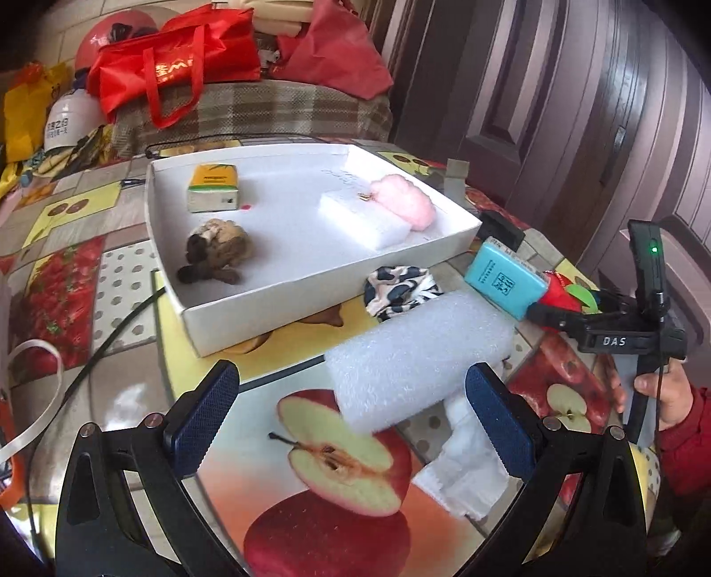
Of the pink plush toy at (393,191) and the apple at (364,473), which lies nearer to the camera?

The apple is nearer.

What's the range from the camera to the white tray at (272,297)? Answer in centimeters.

Close to 13.9 cm.

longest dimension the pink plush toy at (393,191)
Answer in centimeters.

7.1 cm end to end.

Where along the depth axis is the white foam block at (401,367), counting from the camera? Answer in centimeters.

About 11.9 cm from the camera.

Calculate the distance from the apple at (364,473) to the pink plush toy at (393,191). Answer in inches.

Roughly 9.6 in in a straight line.

